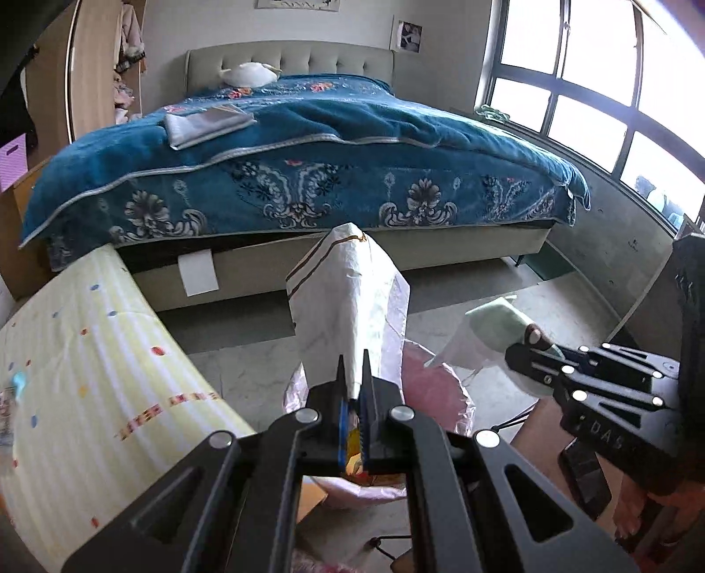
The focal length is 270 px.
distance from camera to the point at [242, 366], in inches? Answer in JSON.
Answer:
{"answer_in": 26.6}
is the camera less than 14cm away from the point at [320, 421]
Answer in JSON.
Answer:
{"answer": true}
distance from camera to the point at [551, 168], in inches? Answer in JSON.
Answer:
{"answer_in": 25.4}
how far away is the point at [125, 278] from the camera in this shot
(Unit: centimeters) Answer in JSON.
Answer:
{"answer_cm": 32.1}
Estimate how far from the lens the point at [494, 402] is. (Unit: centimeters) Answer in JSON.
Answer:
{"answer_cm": 66.4}
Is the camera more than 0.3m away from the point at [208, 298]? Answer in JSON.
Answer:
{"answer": true}
